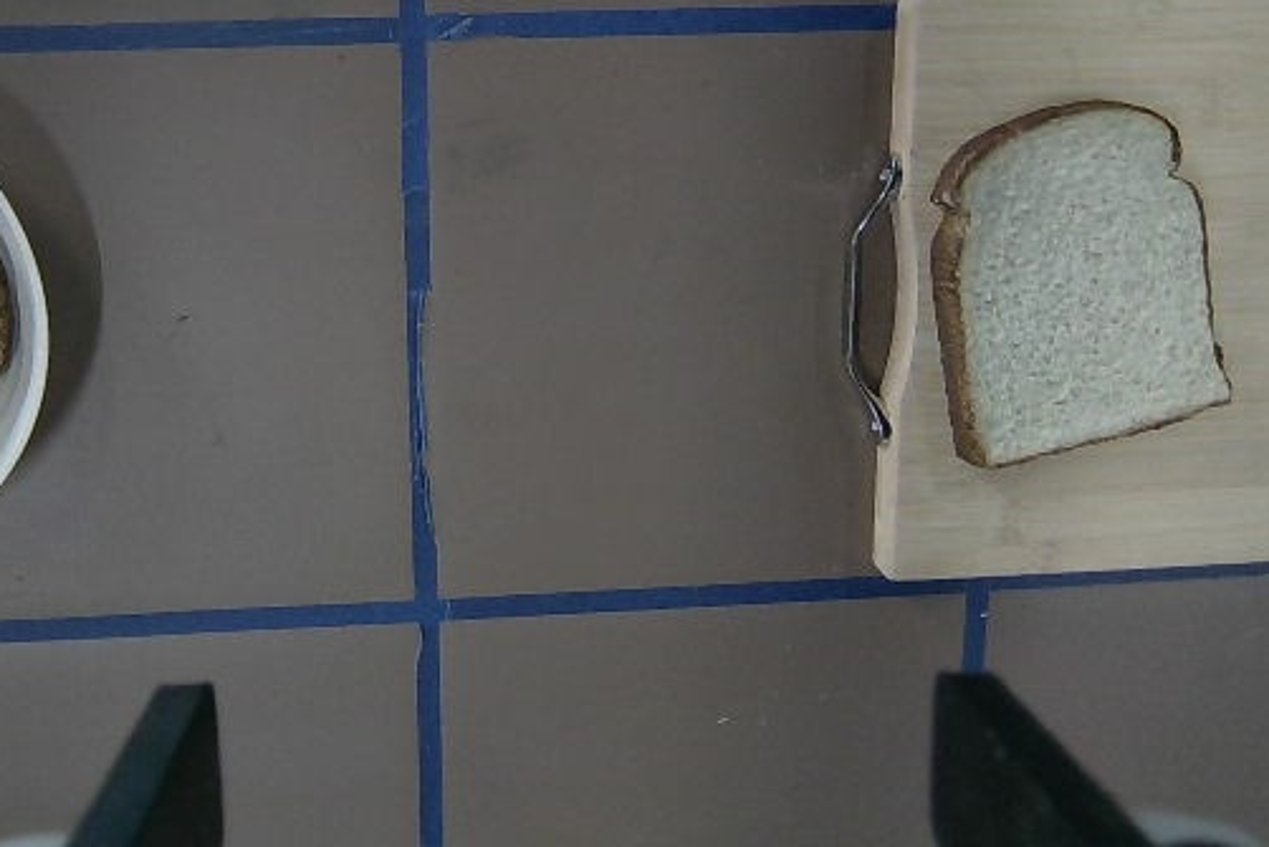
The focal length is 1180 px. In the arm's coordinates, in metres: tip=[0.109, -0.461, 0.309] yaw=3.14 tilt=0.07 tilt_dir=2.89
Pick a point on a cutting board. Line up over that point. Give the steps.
Cutting board: at (1181, 519)
Going straight down, the gripper lands at: (463, 328)
Gap right in the picture ≈ 0.298 m
Gap up in the picture ≈ -0.090 m
Picture right, in the arm's axes = (cos(yaw), sin(yaw)) = (cos(3.14), sin(3.14)) = (-1.000, 0.002)
Picture up, in the arm's axes = (-sin(yaw), cos(yaw)) = (-0.002, -1.000)
Move = gap right × picture right + gap up × picture up = 0.298 × (-1.000, 0.002) + (-0.090) × (-0.002, -1.000) = (-0.298, 0.091) m
New position = tip + move = (0.109, -0.461) + (-0.298, 0.091) = (-0.189, -0.370) m
Length of the move = √((-0.298)² + 0.091²) = 0.312 m
Lined up before moving (within 0.02 m)? 0.312 ≥ 0.02, so no
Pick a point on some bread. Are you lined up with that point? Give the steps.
Bread: at (1078, 281)
Going straight down, the gripper lands at: (463, 328)
Gap right in the picture ≈ 0.238 m
Gap up in the picture ≈ 0.014 m
Picture right, in the arm's axes = (cos(yaw), sin(yaw)) = (cos(3.14), sin(3.14)) = (-1.000, 0.002)
Picture up, in the arm's axes = (-sin(yaw), cos(yaw)) = (-0.002, -1.000)
Move = gap right × picture right + gap up × picture up = 0.238 × (-1.000, 0.002) + 0.014 × (-0.002, -1.000) = (-0.238, -0.014) m
New position = tip + move = (0.109, -0.461) + (-0.238, -0.014) = (-0.129, -0.475) m
Length of the move = √((-0.238)² + (-0.014)²) = 0.238 m
Lined up (within 0.02 m)? 0.238 ≥ 0.02, so no
